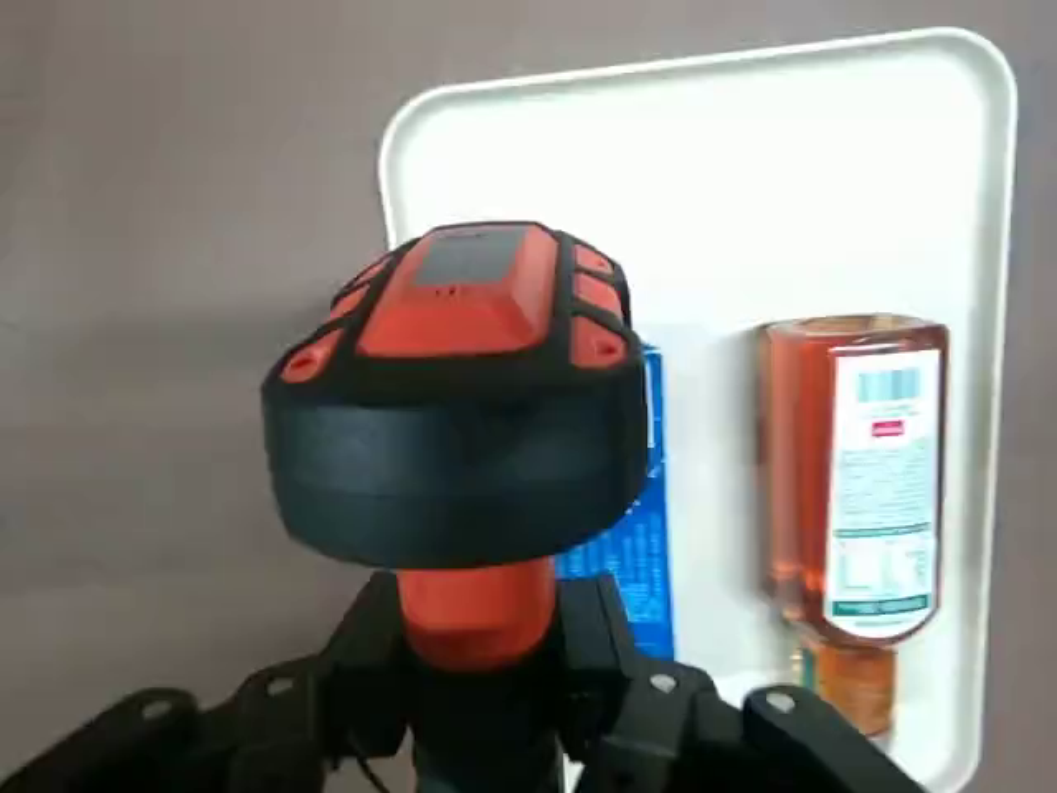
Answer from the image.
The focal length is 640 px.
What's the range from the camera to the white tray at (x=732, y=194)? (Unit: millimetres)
279
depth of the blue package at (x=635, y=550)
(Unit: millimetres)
256
